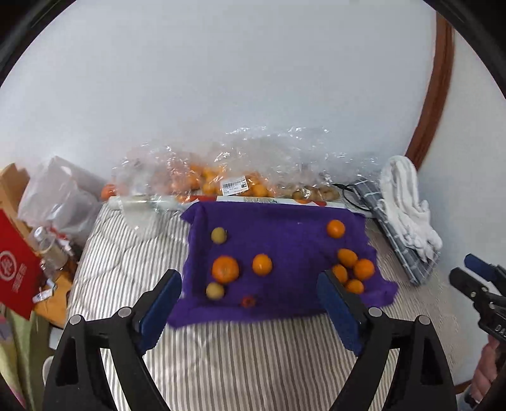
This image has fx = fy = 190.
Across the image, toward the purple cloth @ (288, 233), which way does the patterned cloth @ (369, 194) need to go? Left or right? left
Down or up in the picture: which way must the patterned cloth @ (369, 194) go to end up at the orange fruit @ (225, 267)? down
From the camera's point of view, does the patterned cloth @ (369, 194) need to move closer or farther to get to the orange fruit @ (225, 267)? closer
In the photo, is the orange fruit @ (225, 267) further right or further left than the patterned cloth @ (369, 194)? left
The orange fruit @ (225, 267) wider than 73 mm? no
